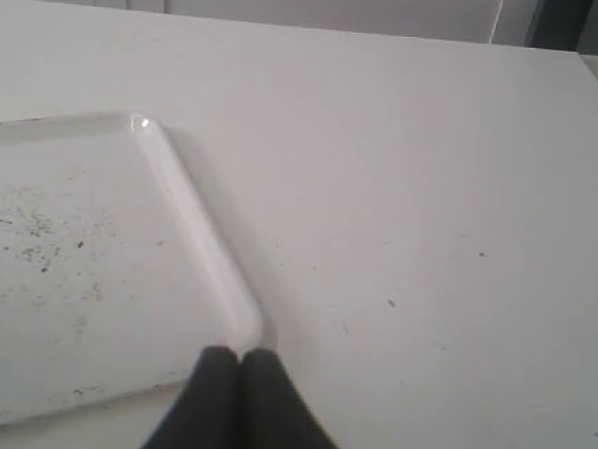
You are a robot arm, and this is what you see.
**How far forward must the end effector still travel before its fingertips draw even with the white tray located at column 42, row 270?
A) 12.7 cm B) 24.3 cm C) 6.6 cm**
B

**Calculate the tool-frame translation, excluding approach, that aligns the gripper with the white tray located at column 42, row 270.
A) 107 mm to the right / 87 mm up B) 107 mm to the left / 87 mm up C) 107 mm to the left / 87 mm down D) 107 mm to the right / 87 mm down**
C

